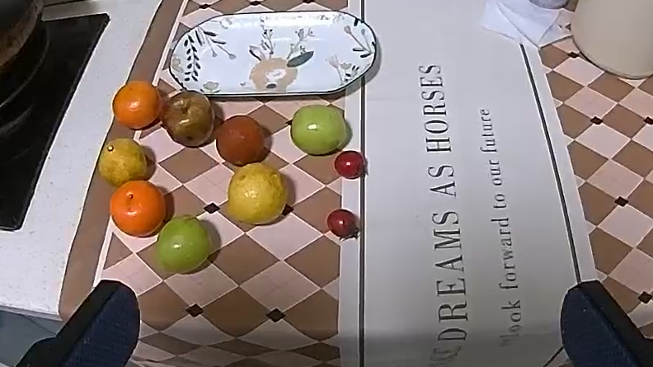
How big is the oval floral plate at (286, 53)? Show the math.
True size ≈ 28.3 cm
Edges: (170, 57), (375, 51)
Size in the image = √((375 - 170)² + (57 - 51)²) = 205 px
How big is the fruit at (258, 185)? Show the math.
True size ≈ 6.4 cm
Edges: (254, 224), (261, 163)
Size in the image = √((261 - 254)² + (224 - 163)²) = 61 px
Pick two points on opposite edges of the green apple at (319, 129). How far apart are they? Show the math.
True size ≈ 6.6 cm
Edges: (290, 129), (349, 129)
Size in the image = 349 - 290 = 59 px
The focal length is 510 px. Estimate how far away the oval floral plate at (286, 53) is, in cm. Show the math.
Depth = focal length × true size / size in the image = 510 × 28.3 / 205 = 70.4 cm
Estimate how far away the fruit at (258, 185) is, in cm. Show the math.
Depth = focal length × true size / size in the image = 510 × 6.4 / 61 = 53.5 cm
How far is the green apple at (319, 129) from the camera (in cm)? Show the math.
Depth = focal length × true size / size in the image = 510 × 6.6 / 59 = 57.1 cm
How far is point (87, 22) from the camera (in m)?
0.774
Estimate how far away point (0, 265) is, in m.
0.509
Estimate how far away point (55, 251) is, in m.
0.521
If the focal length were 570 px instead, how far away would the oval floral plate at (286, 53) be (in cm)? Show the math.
Depth = focal length × true size / size in the image = 570 × 28.3 / 205 = 78.7 cm
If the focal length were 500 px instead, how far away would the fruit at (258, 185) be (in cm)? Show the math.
Depth = focal length × true size / size in the image = 500 × 6.4 / 61 = 52.5 cm
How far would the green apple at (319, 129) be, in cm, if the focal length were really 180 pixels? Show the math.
Depth = focal length × true size / size in the image = 180 × 6.6 / 59 = 20.1 cm
